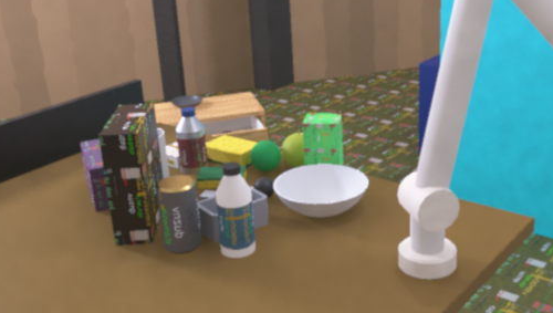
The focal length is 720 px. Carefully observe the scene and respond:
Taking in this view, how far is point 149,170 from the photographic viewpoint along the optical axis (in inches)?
51.47

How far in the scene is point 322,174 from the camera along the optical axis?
4.755 feet

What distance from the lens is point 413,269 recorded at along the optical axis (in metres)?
1.132

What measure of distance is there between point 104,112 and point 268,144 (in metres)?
0.529

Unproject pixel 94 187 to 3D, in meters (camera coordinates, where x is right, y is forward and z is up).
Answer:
(-0.349, 1.418, -0.059)

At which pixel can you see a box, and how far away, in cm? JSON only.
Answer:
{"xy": [323, 139], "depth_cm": 144.5}

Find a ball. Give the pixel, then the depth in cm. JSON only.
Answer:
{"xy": [265, 156], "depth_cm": 152.8}

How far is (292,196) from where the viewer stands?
1.411m

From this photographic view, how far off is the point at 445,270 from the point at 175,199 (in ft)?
1.488

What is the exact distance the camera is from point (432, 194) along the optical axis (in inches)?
42.45

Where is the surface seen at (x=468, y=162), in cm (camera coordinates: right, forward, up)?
(71.9, 268.4, -2.1)

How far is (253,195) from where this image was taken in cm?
135.7

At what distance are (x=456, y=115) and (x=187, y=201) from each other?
46.9 centimetres

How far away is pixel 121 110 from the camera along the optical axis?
4.418ft

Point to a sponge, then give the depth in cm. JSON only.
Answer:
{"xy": [230, 150], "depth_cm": 159.1}

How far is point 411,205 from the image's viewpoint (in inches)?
43.44
